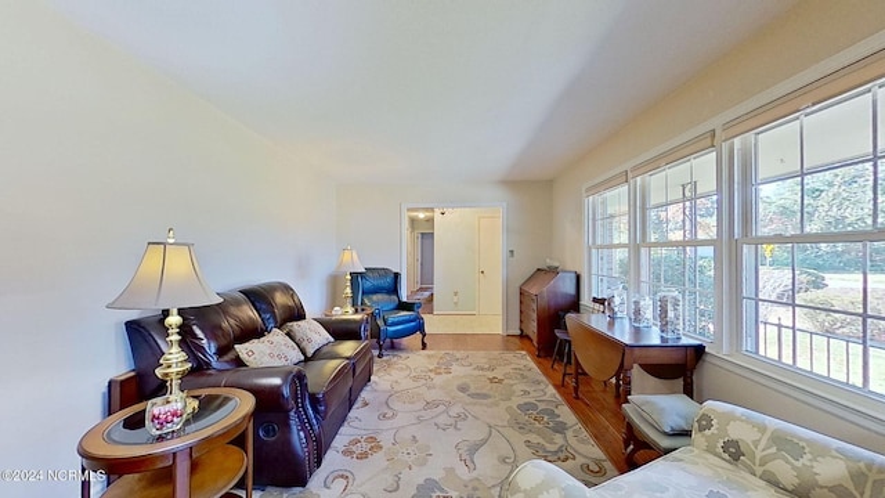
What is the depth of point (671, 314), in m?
2.40
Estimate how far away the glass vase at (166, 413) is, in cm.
138.5
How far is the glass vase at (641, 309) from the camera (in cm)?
274.0
